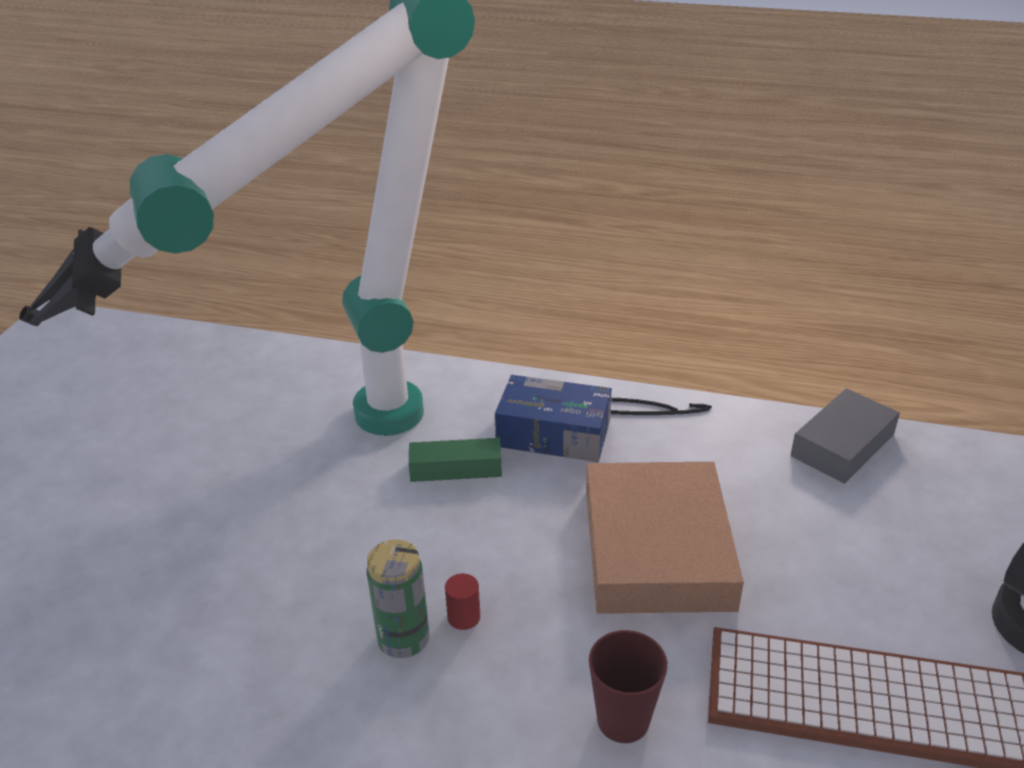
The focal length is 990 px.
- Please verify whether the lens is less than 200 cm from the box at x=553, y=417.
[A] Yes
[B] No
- A
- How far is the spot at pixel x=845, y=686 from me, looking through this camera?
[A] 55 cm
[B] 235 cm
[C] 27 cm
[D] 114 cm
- D
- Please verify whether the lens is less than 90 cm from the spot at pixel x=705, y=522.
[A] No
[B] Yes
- A
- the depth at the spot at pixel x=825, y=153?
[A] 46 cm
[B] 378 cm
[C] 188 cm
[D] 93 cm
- B
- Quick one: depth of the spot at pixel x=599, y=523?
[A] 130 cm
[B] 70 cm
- A
